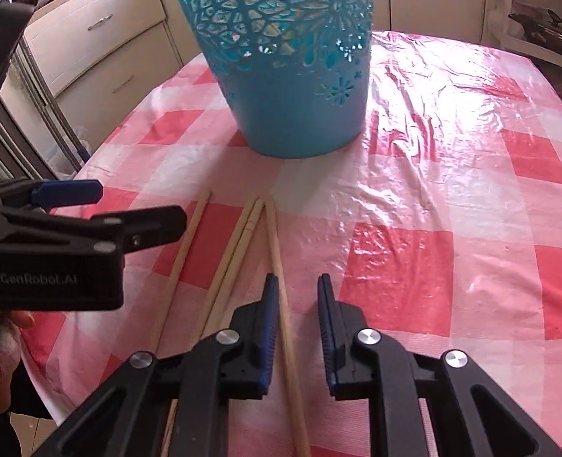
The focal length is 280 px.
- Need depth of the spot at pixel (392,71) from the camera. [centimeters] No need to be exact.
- That's 24 cm.
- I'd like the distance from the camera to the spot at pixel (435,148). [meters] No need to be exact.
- The camera is 0.17 m from the spot at pixel (435,148).
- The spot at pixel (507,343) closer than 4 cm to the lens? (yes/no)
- no
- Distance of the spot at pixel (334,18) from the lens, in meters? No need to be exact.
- Its depth is about 0.11 m.
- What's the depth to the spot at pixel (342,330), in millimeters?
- I'd say 85 mm.
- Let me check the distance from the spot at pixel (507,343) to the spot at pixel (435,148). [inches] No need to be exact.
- It comes to 5 in.
